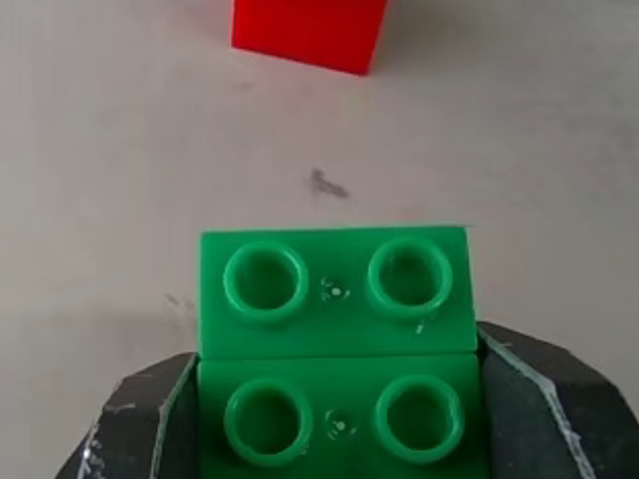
What is the distance between the camera and the green cube at 338,371? (in centimeters) Digits only. -> 9.6
What is the distance between the camera and point 363,289? (in centimeters) Digits only. -> 9.8
What is the distance between the camera and point 580,459? (in centimeters) Digits only. -> 6.7
What is the distance between the camera and point 357,293? (in centimeters) Digits only. -> 9.8
What is the distance between the camera and point 259,72? (in centimeters) Digits only. -> 17.1
What is the distance between the camera and point 369,330? (in centimeters) Digits only. -> 9.7
Depth reading at point 259,117? (in centimeters) Digits only. -> 16.5
